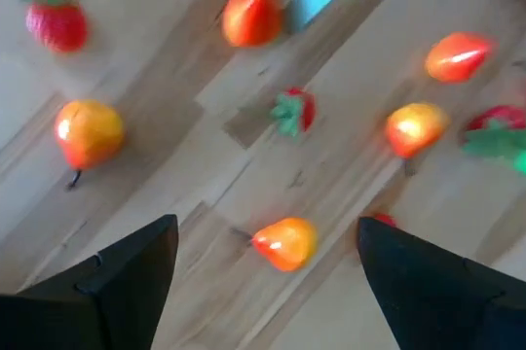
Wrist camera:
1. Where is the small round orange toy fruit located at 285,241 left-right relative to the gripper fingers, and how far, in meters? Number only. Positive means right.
0.018
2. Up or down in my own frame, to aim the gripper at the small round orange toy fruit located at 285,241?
down
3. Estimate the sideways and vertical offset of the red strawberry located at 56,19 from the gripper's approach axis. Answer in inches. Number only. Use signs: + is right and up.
[-3.9, 3.0]
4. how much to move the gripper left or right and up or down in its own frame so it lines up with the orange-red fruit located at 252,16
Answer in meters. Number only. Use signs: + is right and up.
[-0.002, 0.078]
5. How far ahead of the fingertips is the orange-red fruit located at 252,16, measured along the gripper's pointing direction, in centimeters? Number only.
8.0
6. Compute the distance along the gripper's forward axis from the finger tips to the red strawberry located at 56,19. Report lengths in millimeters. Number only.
72
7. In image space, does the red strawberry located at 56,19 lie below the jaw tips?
no
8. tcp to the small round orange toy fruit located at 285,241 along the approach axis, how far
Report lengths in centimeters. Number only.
6.0
